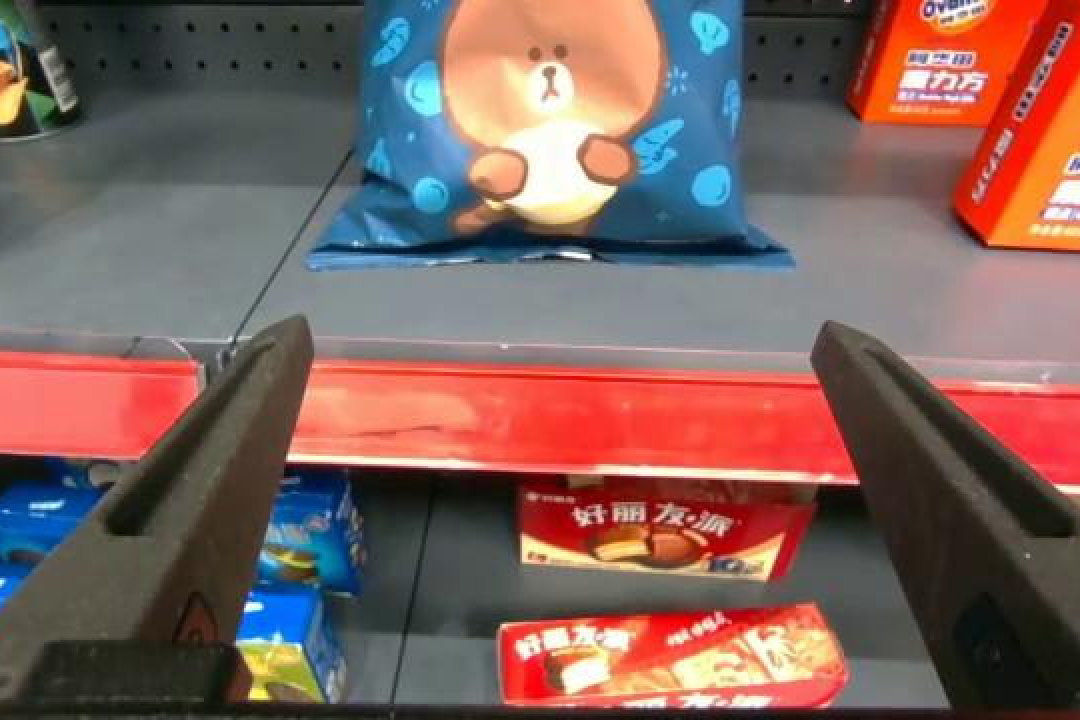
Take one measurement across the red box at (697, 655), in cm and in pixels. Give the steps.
Real size: about 25.0 cm
Edges: (500, 655), (842, 655)
Size in the image = 842 - 500 = 342 px
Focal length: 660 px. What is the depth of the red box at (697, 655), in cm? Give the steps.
Depth = focal length * real size / size in the image = 660 * 25.0 / 342 = 48.2 cm
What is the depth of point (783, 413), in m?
0.24
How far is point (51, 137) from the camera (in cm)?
41.1
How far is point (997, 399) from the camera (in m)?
0.24
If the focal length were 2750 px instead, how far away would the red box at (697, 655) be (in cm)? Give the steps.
Depth = focal length * real size / size in the image = 2750 * 25.0 / 342 = 201.0 cm
